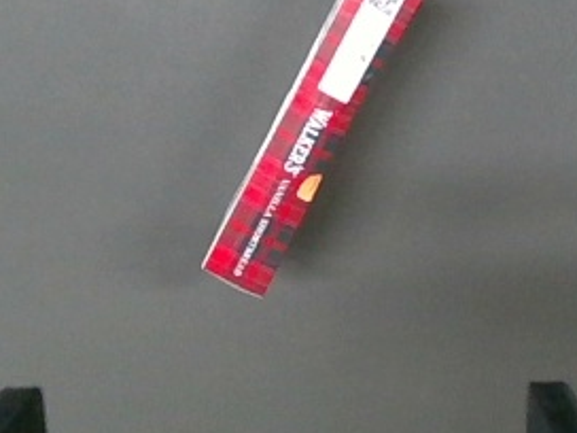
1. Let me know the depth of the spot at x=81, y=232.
59.5 centimetres
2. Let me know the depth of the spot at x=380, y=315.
59.8 centimetres
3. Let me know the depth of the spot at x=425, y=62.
55.1 centimetres
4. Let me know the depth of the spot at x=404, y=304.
59.6 centimetres
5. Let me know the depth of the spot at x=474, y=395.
61.2 centimetres
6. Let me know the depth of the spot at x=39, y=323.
61.5 centimetres
